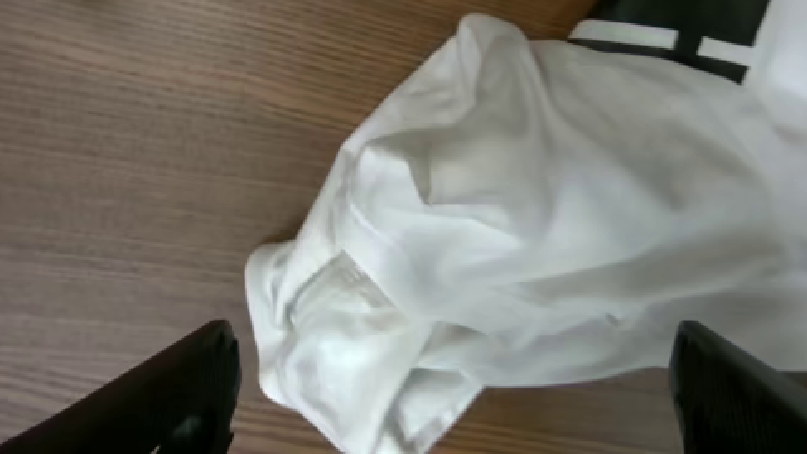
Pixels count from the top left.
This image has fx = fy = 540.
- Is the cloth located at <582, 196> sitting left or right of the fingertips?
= right
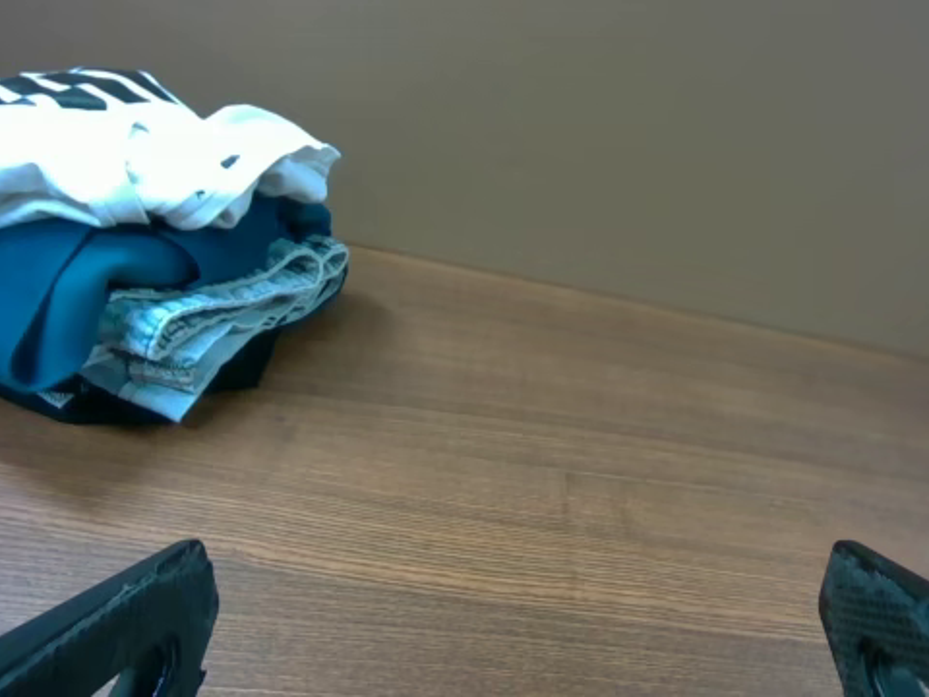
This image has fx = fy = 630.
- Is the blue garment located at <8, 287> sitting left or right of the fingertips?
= left
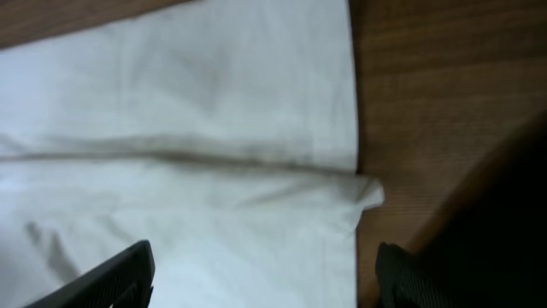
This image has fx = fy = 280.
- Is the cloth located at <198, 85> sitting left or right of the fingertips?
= left
